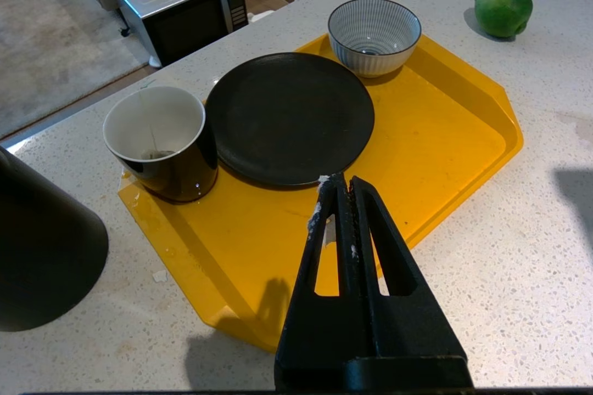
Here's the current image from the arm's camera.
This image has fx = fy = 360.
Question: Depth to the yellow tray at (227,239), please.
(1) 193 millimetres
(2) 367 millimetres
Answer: (2) 367 millimetres

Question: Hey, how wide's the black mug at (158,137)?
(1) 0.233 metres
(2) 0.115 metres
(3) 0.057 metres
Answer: (2) 0.115 metres

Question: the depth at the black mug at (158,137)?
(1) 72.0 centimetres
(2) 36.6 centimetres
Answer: (2) 36.6 centimetres

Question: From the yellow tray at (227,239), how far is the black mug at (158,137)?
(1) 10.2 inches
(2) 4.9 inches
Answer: (2) 4.9 inches

